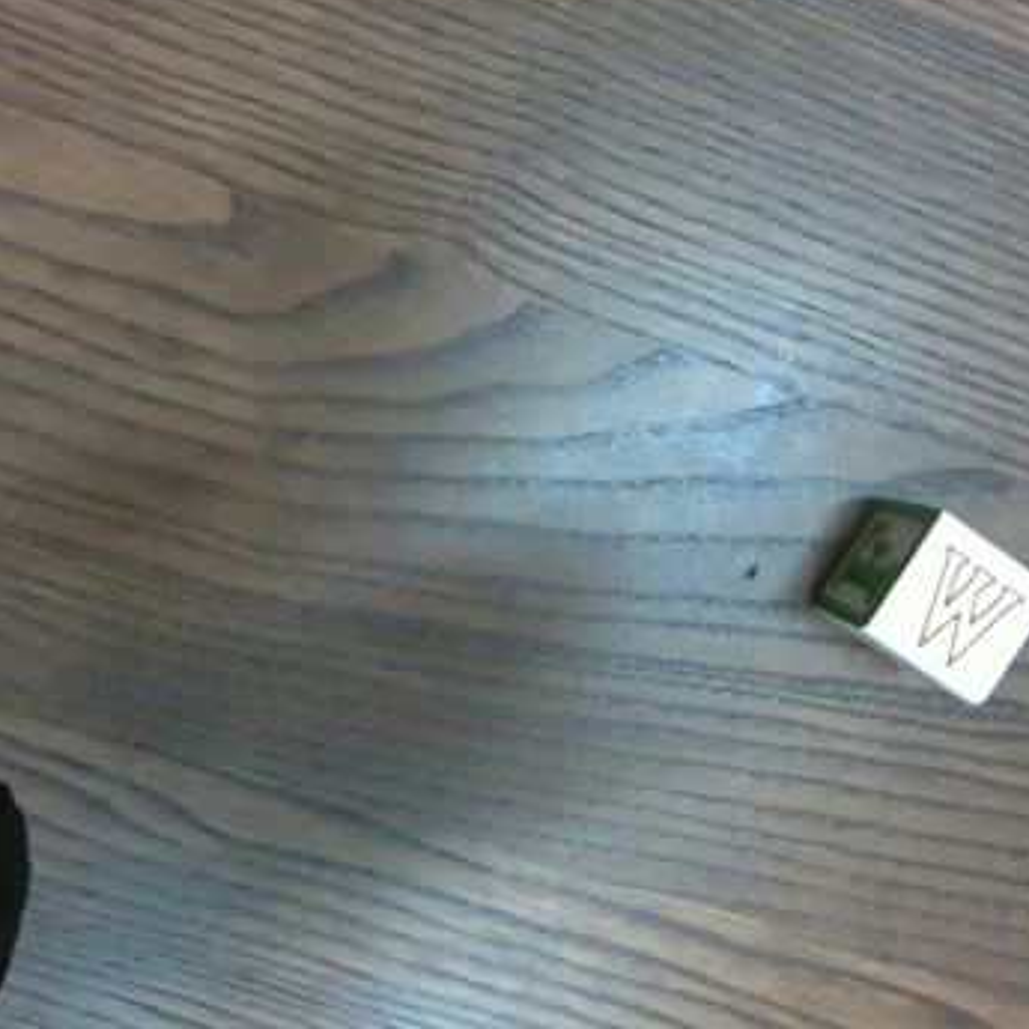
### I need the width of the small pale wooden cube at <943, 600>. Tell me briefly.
Best guess: 1.6 in.

